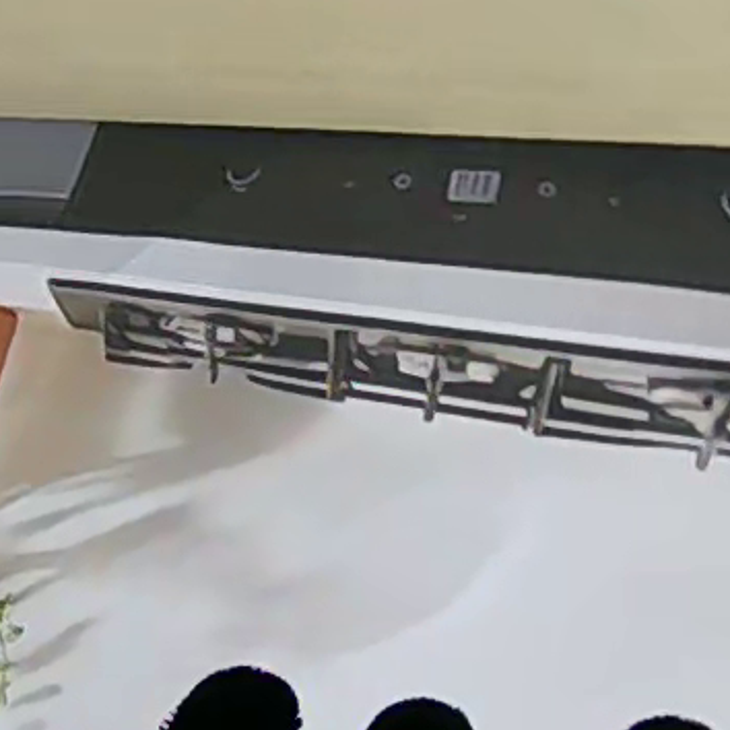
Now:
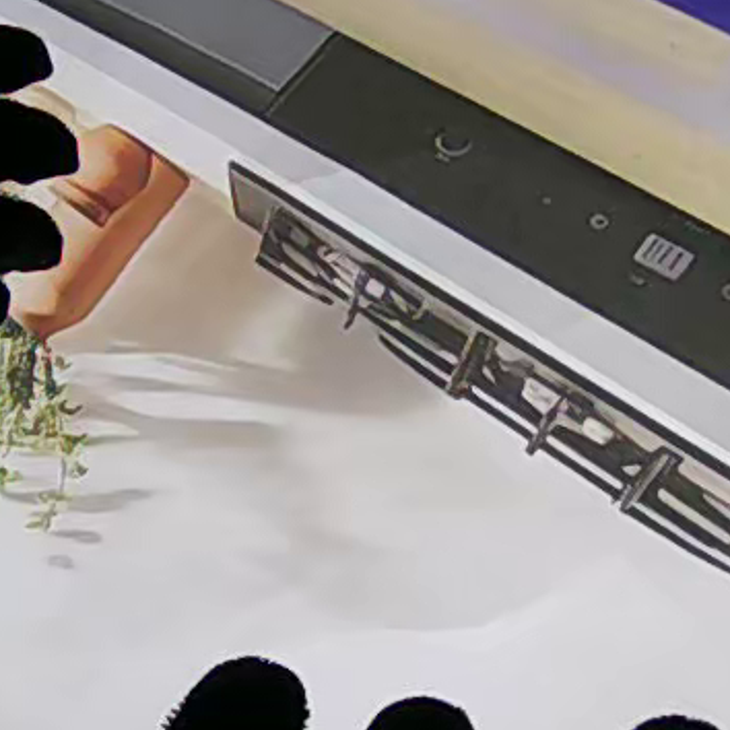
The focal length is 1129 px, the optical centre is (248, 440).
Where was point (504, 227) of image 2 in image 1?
[314, 226]
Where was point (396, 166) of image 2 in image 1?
[195, 214]
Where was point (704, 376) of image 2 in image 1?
[552, 277]
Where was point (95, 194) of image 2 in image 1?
out of view
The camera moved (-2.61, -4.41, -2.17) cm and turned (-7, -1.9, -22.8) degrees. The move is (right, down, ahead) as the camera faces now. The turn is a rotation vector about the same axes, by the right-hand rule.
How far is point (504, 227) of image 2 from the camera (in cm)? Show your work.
In image 1: (314, 226)
Lens distortion: small
Without the rotation = (314, 226) rotated by (7, 1.9, 22.8) degrees = (461, 133)
Disparity in y = 133 - 227 = -94 px
Pixels from centre = 133 - 440 = -307 px
Depth = (focal length × move down - pixels from centre × move ahead) / disparity = (1129 × (-4.41) - (-307) × (-2.17)) / (-94) = (-4978.89 - 666.19) / (-94) = -5645.08 / (-94) = 60.1 cm
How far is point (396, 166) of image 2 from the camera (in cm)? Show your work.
In image 1: (195, 214)
Lens distortion: small
Without the rotation = (195, 214) rotated by (7, 1.9, 22.8) degrees = (353, 74)
Disparity in y = 74 - 166 = -92 px
Pixels from centre = 74 - 440 = -366 px
Depth = (focal length × move down - pixels from centre × move ahead) / disparity = (1129 × (-4.41) - (-366) × (-2.17)) / (-92) = (-4978.89 - 794.22) / (-92) = -5773.11 / (-92) = 62.8 cm
